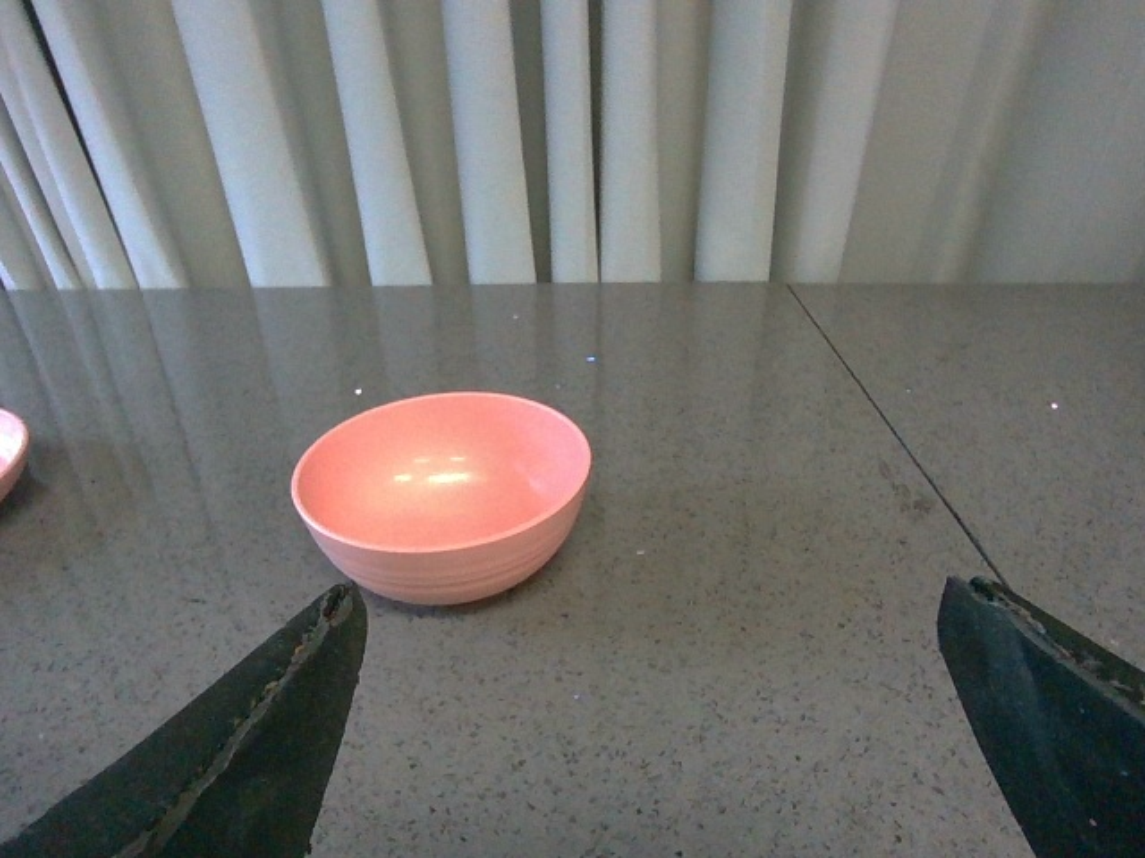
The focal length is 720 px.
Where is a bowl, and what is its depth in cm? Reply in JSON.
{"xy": [444, 492], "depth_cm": 40.1}
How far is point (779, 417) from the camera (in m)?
0.480
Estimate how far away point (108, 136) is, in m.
0.653
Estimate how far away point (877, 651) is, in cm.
30.1
